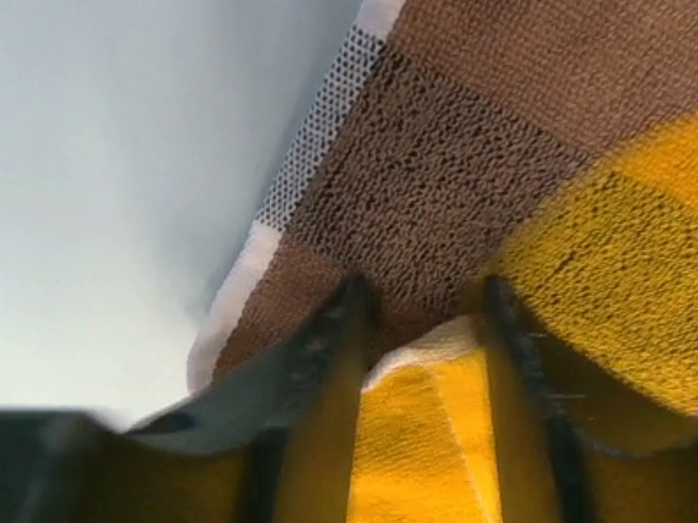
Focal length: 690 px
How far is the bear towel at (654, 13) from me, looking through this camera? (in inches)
4.4 in or so.

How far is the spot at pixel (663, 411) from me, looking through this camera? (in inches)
3.0 in or so.

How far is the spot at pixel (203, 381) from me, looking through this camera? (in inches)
6.5 in or so.

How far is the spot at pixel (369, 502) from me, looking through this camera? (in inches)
6.6 in or so.

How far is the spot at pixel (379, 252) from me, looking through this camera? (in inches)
5.5 in or so.

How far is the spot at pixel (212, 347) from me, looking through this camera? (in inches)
6.3 in or so.

